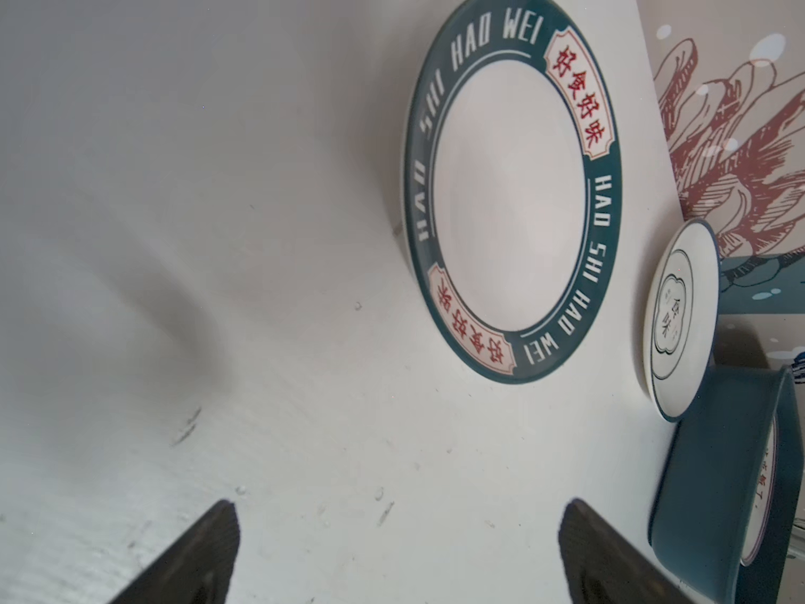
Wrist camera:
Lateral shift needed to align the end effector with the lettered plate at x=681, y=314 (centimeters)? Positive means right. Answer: 29.3
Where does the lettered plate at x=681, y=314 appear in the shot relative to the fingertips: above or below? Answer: Above
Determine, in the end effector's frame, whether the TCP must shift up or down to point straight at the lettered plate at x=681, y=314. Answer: down
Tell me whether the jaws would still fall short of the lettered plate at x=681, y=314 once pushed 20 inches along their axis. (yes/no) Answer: No
